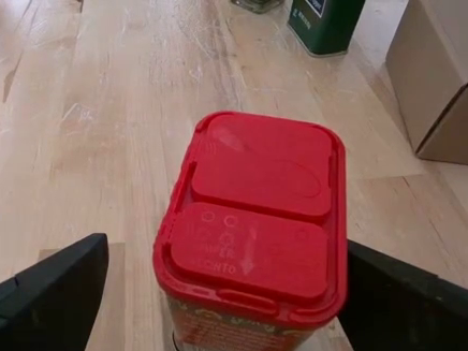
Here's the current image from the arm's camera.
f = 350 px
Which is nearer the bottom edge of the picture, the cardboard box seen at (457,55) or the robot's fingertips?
the robot's fingertips
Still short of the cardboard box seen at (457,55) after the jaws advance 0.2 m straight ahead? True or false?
false
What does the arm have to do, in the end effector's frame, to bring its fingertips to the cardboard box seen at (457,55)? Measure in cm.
right by 13.4 cm, up by 6.1 cm, forward by 10.1 cm
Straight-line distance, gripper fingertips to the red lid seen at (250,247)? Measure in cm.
3.0 cm
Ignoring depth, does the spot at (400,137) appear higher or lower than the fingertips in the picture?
higher
